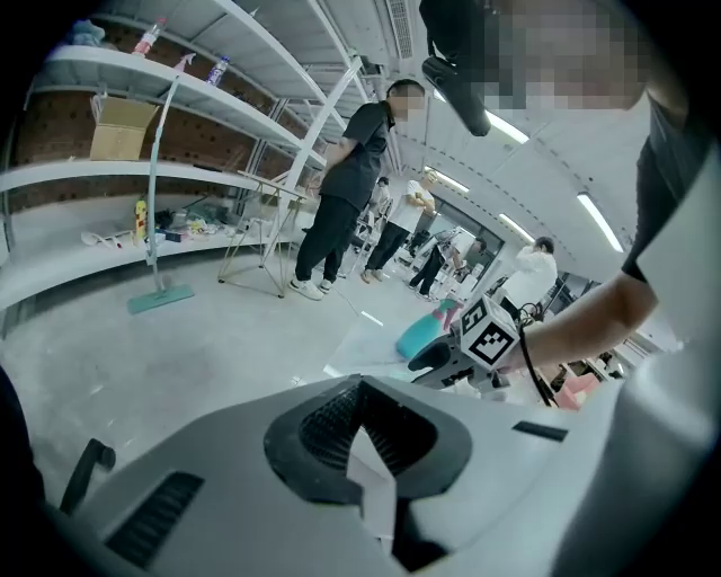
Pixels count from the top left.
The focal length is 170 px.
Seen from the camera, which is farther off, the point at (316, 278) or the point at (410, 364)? The point at (316, 278), I'd say.
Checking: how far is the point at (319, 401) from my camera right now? About 71 millimeters.
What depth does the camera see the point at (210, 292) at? It's roughly 798 millimeters from the lens.
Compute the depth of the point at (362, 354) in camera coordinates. I'd say 371 millimeters.
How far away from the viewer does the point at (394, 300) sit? Looks like 2061 millimeters.
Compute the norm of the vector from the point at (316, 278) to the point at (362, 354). Estimated: 1282 millimeters.
